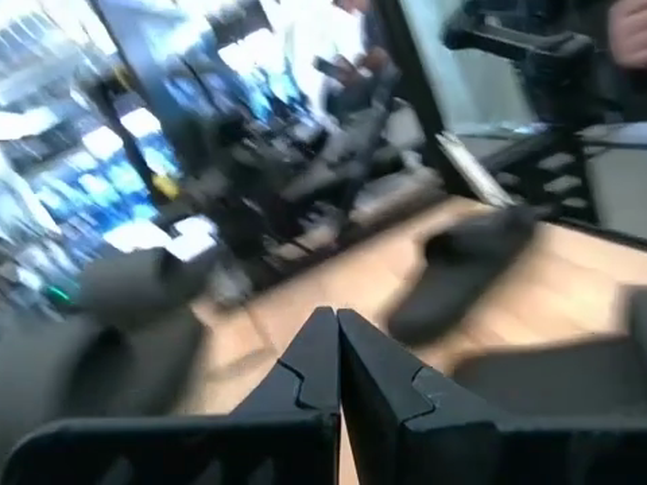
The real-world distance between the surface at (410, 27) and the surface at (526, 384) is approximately 57.1 cm.
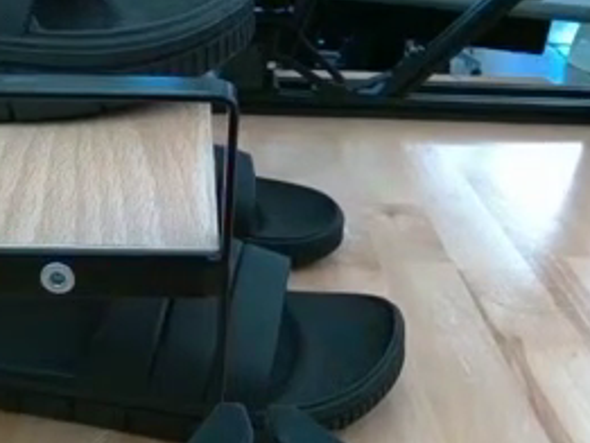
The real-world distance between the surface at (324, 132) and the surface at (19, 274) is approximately 57.5 cm.
